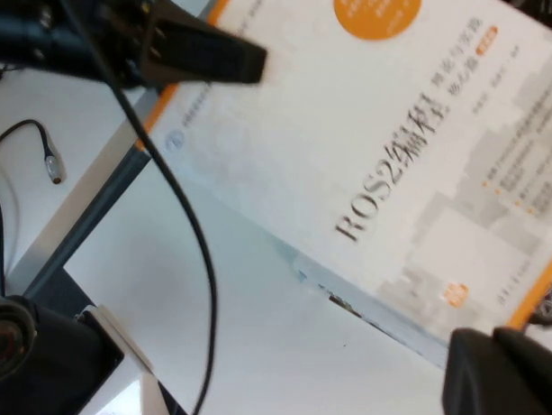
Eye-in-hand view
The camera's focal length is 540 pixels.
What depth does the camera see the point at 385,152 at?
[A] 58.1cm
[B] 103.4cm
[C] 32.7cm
C
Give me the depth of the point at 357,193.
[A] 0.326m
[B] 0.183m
A
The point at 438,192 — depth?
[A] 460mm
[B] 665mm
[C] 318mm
C
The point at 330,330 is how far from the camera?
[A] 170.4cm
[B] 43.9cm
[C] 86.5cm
B
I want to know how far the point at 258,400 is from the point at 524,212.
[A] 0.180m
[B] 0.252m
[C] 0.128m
B
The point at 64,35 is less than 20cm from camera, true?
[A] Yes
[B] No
B
